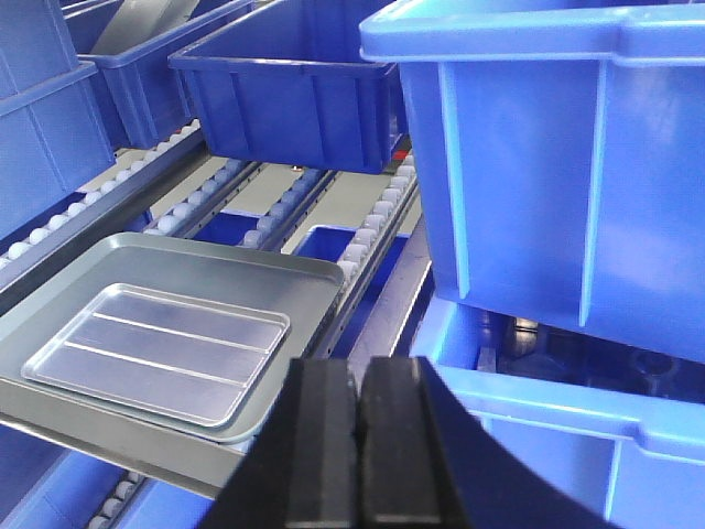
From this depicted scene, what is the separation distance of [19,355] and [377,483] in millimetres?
578

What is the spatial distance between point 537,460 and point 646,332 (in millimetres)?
91

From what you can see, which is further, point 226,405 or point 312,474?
point 226,405

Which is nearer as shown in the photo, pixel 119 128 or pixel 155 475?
pixel 155 475

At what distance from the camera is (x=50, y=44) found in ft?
2.393

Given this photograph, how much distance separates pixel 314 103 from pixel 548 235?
1.907 feet

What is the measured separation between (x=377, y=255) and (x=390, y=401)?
58.2 centimetres

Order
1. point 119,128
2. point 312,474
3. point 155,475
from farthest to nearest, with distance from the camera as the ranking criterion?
point 119,128 > point 155,475 > point 312,474

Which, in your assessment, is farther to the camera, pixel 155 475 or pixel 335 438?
pixel 155 475

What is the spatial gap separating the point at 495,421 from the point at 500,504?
0.244 meters

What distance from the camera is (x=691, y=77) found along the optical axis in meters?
0.206

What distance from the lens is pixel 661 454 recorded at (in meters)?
0.247

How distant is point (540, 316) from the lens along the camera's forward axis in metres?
0.313

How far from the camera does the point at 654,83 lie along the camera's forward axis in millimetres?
213

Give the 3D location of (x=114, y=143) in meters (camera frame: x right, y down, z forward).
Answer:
(-0.394, -0.169, 0.904)

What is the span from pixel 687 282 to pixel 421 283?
249 millimetres

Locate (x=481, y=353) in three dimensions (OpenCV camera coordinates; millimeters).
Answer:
(97, 80, 407)

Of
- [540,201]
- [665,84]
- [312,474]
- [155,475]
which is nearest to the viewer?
[312,474]

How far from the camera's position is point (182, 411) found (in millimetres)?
478

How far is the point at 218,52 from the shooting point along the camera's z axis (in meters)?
0.900

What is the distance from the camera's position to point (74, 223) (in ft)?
2.362

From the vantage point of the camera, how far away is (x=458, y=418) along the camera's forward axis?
0.088 metres

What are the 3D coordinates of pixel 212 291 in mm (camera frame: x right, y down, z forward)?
(-160, 52, 621)
